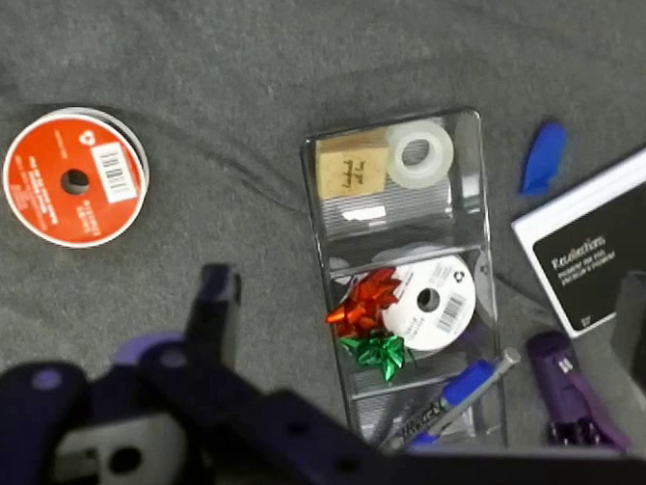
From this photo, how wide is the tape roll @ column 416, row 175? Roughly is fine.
5 cm
